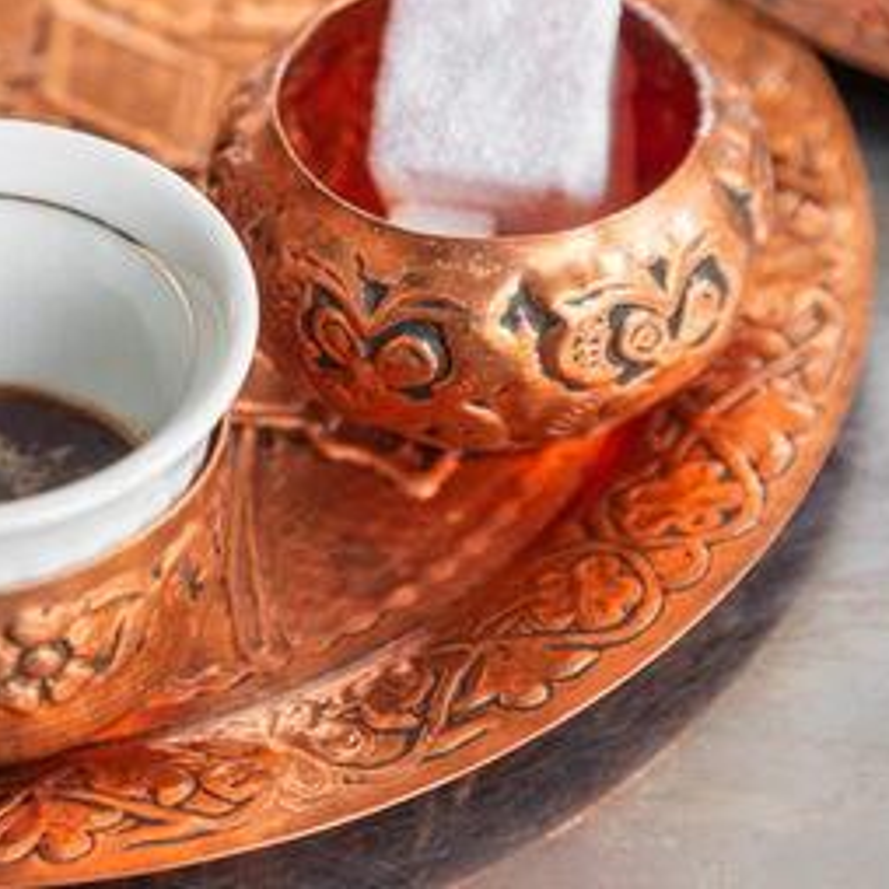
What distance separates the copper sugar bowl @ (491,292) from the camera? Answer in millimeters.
about 466mm

